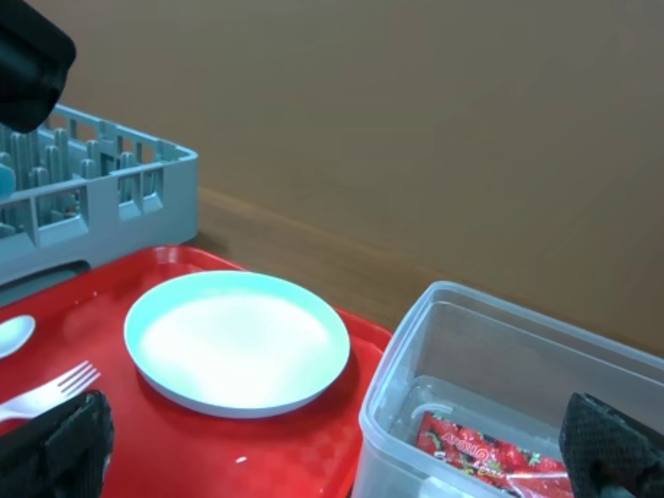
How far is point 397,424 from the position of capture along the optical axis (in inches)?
13.56

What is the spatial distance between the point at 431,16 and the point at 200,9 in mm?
325

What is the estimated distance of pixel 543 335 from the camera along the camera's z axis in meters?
0.336

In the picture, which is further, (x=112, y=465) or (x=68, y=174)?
(x=68, y=174)

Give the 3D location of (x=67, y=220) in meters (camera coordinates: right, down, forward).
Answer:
(-0.233, -0.025, 0.414)

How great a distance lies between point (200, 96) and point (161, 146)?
162 millimetres

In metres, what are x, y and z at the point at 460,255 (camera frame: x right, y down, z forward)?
(0.165, 0.008, 0.600)

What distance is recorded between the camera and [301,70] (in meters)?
0.610

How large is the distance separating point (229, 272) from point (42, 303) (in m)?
0.161

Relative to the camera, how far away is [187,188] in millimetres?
533

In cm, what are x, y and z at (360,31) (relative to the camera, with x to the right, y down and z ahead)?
(3.5, -26.3, 56.1)

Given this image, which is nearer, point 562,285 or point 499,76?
point 499,76

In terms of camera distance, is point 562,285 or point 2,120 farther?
point 562,285

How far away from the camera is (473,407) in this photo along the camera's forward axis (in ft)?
1.229

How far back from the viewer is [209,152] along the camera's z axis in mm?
714

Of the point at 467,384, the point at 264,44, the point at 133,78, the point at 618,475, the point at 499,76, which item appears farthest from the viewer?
the point at 133,78

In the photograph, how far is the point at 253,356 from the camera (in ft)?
1.293

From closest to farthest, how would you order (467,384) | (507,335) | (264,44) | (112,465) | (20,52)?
1. (20,52)
2. (112,465)
3. (507,335)
4. (467,384)
5. (264,44)

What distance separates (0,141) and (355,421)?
0.605 meters

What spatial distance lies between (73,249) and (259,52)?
36.2 centimetres

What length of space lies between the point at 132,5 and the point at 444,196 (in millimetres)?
535

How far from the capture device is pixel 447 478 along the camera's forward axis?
0.648 feet

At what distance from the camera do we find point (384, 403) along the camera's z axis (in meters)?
0.255
